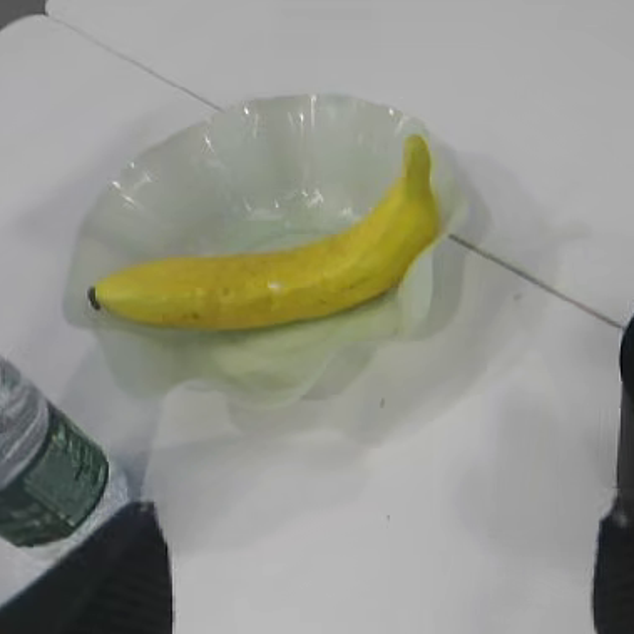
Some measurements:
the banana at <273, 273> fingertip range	13 in.
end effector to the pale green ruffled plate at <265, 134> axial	17 in.
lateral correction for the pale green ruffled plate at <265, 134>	Left.
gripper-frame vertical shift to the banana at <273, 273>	Down: 3 in.
